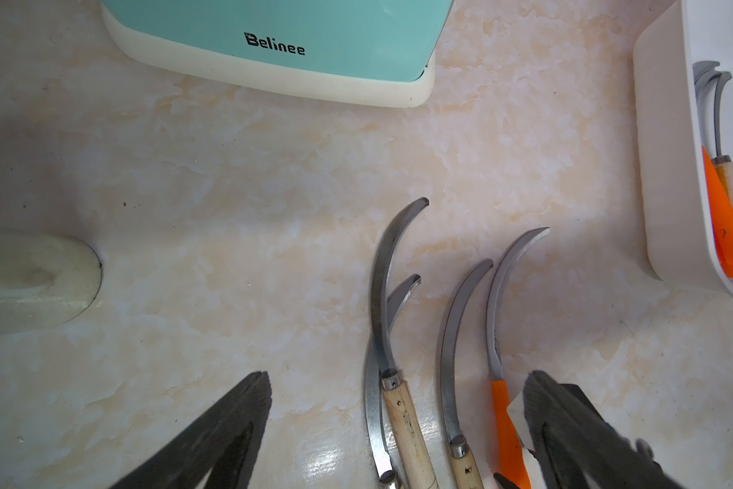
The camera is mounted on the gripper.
- TCP lateral offset to the orange-handled sickle at (511, 454): Right: 106 mm
- TCP to the orange-handled sickle at (511, 454) along tool axis: 73 mm
- Hand cam up/down from the gripper axis for the orange-handled sickle at (511, 454): Down
